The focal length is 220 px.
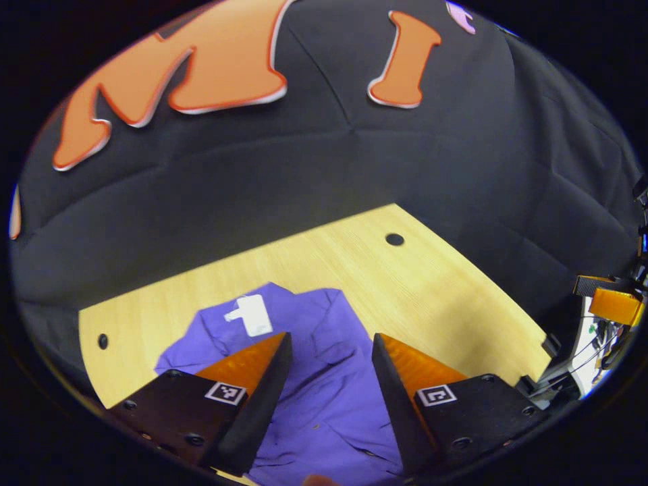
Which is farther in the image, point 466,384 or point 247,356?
point 247,356

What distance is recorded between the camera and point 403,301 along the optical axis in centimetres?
28.4

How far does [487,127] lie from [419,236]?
300 mm

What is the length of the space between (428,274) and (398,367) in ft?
0.876

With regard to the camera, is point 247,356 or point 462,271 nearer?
point 247,356

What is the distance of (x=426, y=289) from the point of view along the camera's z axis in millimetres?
301

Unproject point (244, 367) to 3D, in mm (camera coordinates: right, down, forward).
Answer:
(-40, 69, 85)

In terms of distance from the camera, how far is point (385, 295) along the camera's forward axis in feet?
0.947

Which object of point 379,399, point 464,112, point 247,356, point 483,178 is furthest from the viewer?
point 483,178

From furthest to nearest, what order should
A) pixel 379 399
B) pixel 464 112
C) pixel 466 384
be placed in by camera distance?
pixel 464 112 > pixel 379 399 > pixel 466 384

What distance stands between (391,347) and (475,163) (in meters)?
0.494

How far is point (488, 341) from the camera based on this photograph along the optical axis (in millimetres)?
248

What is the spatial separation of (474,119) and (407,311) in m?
0.414

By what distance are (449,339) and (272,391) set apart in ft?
0.940

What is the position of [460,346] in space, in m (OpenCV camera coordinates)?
(0.205, 0.177, 0.243)

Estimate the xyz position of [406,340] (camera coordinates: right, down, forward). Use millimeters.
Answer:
(112, 151, 251)

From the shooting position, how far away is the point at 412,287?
297mm

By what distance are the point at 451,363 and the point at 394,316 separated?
5.03 inches

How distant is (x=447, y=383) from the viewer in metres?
0.064

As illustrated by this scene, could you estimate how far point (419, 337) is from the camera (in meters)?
0.254

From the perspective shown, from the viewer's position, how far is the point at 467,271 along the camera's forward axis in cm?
33.0

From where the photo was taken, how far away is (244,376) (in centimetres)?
7.6

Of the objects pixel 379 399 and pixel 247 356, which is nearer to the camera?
pixel 247 356
